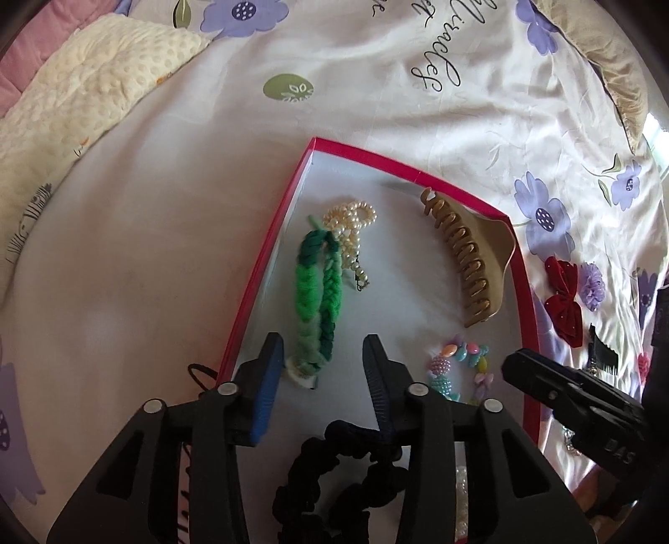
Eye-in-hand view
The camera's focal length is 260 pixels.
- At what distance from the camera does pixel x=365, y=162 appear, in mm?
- roughly 209 mm
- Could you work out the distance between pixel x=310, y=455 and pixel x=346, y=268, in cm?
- roughly 11.4 cm
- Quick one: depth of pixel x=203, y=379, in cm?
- roughly 11.7 cm
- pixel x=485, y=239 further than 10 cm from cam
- yes
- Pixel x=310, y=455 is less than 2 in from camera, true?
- no
